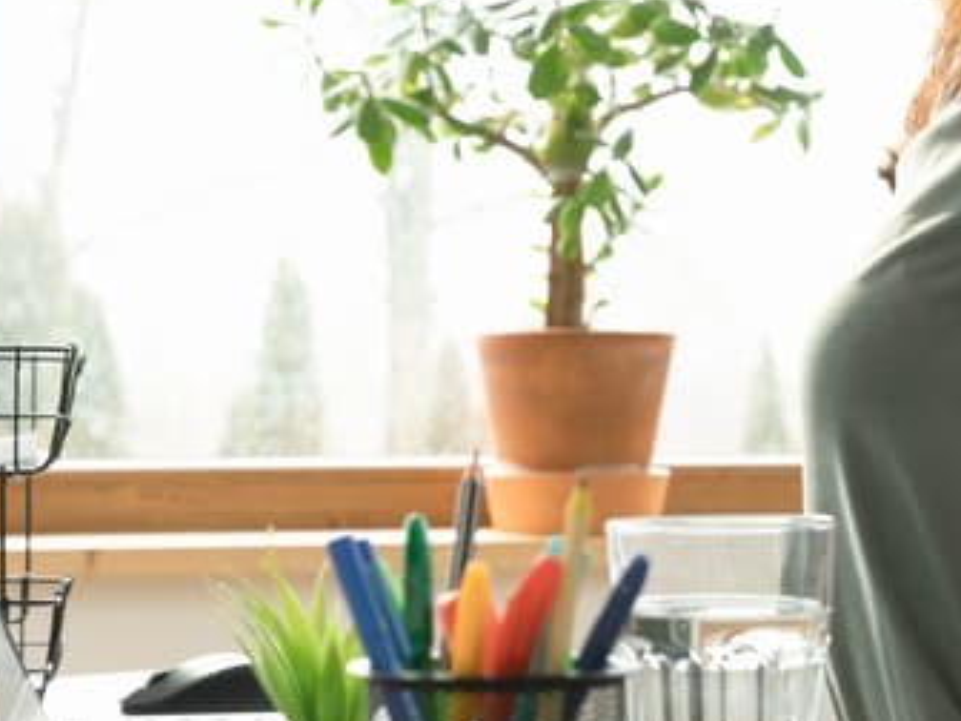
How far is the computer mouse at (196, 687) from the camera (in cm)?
153.6
